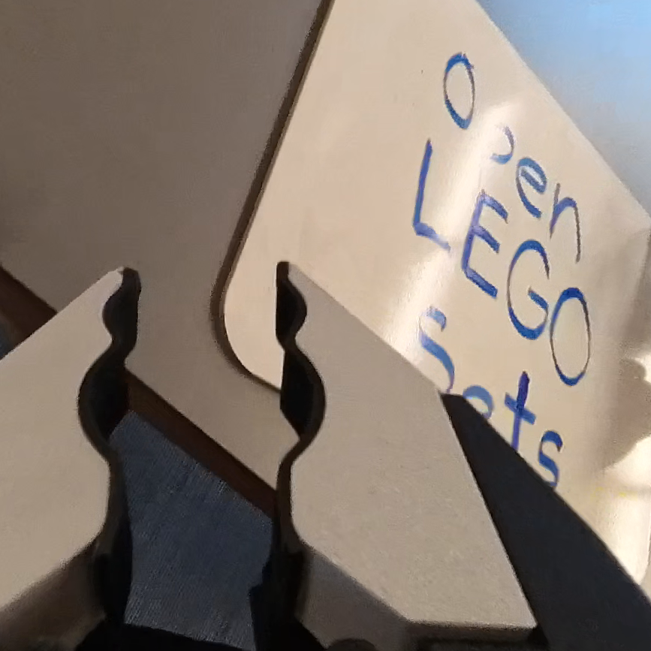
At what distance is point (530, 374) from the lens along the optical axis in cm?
32.8

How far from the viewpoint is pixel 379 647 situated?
66 mm

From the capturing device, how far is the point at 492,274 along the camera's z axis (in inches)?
12.31

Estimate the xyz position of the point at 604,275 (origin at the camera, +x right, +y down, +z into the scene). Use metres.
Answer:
(0.156, -0.030, 0.396)

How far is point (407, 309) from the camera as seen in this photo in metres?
0.265

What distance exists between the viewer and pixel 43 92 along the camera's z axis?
161 mm

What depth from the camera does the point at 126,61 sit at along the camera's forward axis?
182mm

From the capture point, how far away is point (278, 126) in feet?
0.739

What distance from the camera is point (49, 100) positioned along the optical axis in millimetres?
162

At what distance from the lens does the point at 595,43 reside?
42.3cm
